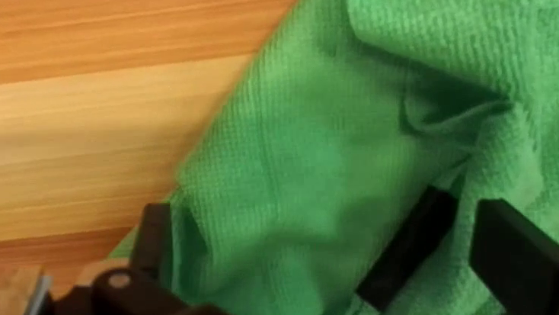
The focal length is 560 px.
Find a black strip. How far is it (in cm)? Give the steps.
Pixel: (429, 222)
Edge pixels: (371, 305), (449, 193)
Size in pixels = sqrt((449 - 371)**2 + (305 - 193)**2) = 136 px
Real size ~ 4.9 cm
Depth = focal length * real size / size in pixels = 560 * 4.9 / 136 = 20.2 cm
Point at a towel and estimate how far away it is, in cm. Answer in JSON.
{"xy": [425, 81], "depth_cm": 18.7}
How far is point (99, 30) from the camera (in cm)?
19.2
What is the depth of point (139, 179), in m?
0.209
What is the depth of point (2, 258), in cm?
22.0
